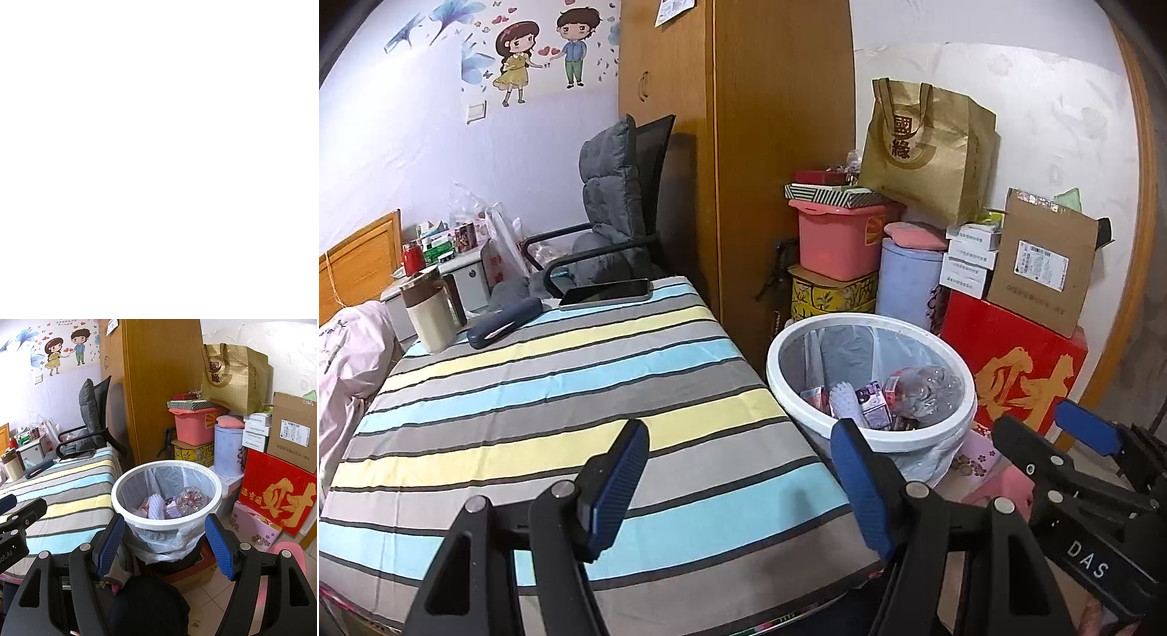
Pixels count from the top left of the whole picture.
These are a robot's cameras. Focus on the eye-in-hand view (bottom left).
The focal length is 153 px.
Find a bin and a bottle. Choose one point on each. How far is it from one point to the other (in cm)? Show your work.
Bin: at (164, 524), depth ≈ 22.7 cm
Bottle: at (191, 500), depth ≈ 26.2 cm
Gap in the image plane ≈ 5.8 cm
Depth gap = 26.2 - 22.7 = 3.5 cm
Straight-line distance = √(gap in the image plane² + depth gap²) = √(5.8² + 3.5²) = 6.8 cm
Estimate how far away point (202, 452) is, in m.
0.821
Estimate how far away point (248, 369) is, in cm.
40.1
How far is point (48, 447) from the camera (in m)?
1.018
